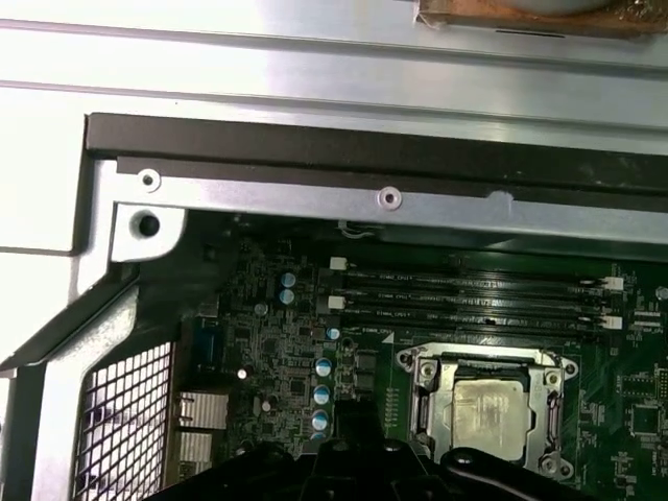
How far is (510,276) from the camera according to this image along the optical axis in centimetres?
23.2

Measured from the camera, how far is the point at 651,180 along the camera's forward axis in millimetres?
84

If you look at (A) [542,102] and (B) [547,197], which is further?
(A) [542,102]

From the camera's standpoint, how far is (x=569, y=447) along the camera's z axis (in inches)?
9.03

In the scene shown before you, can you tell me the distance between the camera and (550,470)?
22.3cm

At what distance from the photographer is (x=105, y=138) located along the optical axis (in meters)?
0.084

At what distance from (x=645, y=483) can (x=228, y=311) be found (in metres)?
0.252

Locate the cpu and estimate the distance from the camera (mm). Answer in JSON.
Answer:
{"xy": [491, 412], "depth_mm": 222}

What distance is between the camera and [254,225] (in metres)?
0.183

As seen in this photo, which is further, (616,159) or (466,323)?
(466,323)

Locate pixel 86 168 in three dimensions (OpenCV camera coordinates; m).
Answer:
(-0.050, -0.018, 0.084)

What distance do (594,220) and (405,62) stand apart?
0.696 ft

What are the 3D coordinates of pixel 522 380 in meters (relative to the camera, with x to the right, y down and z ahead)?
(0.104, 0.069, 0.225)

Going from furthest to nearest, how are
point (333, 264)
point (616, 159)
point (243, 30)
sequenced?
1. point (243, 30)
2. point (333, 264)
3. point (616, 159)

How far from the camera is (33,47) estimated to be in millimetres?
261

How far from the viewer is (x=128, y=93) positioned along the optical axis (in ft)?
0.862

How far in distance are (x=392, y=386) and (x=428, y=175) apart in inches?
6.73

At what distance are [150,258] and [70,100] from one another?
0.242 metres
